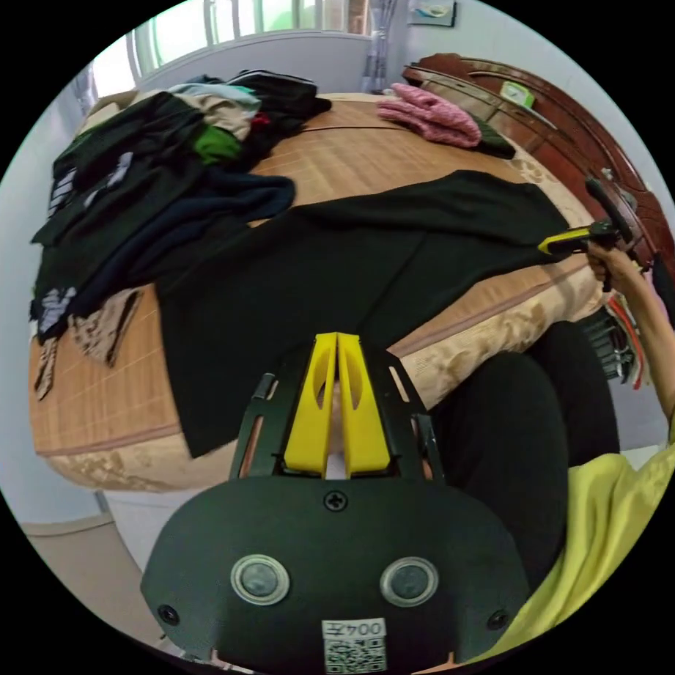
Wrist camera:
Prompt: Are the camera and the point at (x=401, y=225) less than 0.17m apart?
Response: no

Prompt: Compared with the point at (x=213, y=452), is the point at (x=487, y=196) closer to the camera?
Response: no

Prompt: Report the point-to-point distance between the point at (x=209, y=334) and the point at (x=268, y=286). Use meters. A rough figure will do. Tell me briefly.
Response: Close to 0.14m.

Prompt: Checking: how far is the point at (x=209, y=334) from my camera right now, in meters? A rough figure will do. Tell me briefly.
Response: 0.33m or so.

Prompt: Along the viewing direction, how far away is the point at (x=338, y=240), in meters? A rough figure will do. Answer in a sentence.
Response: It's roughly 0.40m from the lens.

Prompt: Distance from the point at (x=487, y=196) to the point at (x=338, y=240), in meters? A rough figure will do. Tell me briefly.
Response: Around 0.61m, point to point.

